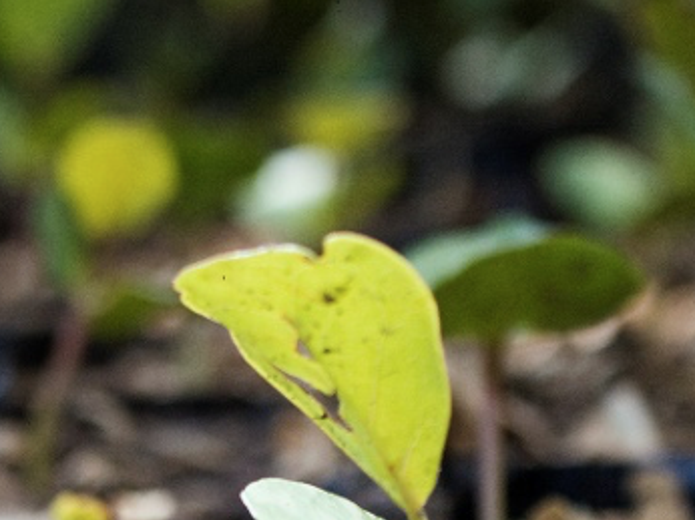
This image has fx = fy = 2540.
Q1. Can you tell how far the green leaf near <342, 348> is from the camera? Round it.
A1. 28 cm.

